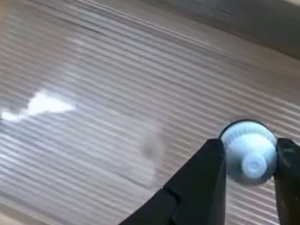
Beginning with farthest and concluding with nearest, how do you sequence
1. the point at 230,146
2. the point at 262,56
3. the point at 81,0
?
the point at 81,0 > the point at 262,56 > the point at 230,146

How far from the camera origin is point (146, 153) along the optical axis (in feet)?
0.666

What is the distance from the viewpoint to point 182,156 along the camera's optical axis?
0.198 meters

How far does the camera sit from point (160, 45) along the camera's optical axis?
201 millimetres

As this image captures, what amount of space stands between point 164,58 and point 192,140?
45mm

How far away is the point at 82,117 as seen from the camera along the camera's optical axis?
8.34 inches

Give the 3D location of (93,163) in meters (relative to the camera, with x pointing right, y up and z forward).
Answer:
(-0.028, -0.026, 0.211)

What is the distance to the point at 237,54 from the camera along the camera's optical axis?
191 millimetres

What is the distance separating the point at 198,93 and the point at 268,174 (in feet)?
0.320

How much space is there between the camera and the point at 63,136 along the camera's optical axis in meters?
0.215

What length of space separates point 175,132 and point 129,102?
2.9 centimetres

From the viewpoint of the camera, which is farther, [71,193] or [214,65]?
[71,193]

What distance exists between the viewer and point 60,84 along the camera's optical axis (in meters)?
0.215

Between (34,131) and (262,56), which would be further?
(34,131)

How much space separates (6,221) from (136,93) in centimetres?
9.8

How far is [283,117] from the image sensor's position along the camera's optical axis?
0.607ft

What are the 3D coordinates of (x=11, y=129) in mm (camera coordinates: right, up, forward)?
(-73, -8, 222)
